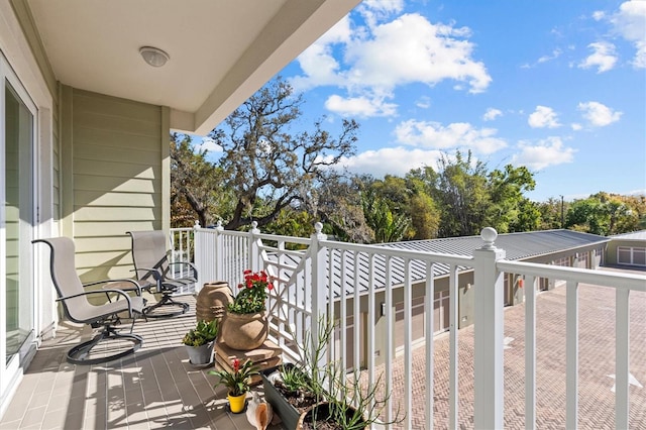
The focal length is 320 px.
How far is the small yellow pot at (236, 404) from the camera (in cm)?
202.0
